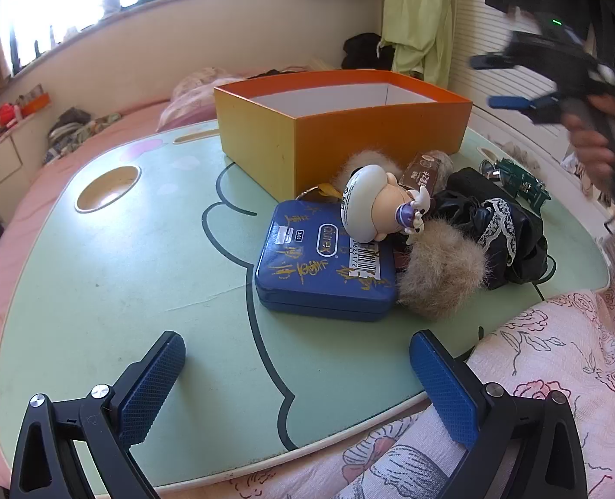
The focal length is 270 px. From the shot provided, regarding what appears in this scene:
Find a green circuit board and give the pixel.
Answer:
(523, 184)

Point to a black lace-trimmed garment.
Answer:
(498,227)

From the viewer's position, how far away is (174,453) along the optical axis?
0.068 m

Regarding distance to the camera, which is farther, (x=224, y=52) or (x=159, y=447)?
(x=224, y=52)

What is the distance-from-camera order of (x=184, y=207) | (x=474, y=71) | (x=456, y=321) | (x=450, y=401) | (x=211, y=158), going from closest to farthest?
1. (x=450, y=401)
2. (x=456, y=321)
3. (x=184, y=207)
4. (x=211, y=158)
5. (x=474, y=71)

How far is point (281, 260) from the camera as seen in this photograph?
0.110 meters

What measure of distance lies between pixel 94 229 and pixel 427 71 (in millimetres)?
977

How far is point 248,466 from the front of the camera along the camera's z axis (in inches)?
2.68

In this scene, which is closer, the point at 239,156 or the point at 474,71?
the point at 239,156

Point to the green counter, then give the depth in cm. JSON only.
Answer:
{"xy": [126, 274], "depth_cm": 12.5}

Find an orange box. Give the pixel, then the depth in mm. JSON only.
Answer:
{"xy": [342, 132], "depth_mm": 142}

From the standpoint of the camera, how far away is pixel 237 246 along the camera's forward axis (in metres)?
0.142

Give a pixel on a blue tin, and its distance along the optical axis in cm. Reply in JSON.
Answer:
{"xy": [325, 266], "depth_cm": 10.9}

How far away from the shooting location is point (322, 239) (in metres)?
0.119

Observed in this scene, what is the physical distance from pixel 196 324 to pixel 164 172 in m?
0.158

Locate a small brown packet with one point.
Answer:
(424, 171)

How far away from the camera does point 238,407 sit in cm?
8.5

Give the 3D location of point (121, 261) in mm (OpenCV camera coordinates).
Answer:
(-112, 7, 132)

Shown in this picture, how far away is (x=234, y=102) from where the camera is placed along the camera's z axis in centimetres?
16.2

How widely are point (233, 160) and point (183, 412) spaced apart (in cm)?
18.7

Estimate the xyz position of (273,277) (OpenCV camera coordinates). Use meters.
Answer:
(-0.014, 0.011, 0.105)

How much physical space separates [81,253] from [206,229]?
98mm

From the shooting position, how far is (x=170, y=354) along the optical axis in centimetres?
7.3
